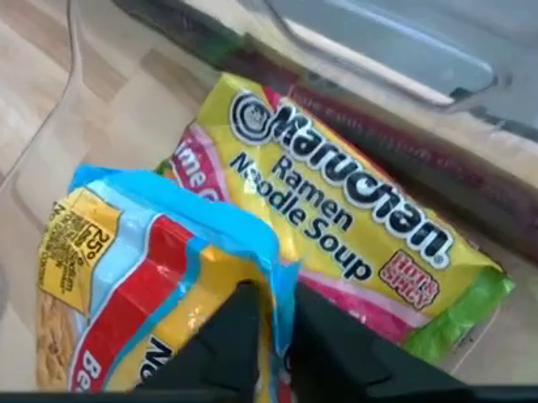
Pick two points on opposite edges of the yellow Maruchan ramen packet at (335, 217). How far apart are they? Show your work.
True size ~ 12.8 cm
Opposite edges: (197, 113), (476, 324)
Size in pixels = sqrt((476 - 197)**2 + (324 - 113)**2) = 350 px
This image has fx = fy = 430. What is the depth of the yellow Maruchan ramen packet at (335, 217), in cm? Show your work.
Depth = focal length * true size / size in pixels = 430 * 12.8 / 350 = 15.7 cm
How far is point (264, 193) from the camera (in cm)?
16.0
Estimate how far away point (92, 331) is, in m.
0.127
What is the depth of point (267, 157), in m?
0.163
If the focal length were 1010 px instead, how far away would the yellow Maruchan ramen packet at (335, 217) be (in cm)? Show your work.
Depth = focal length * true size / size in pixels = 1010 * 12.8 / 350 = 36.9 cm
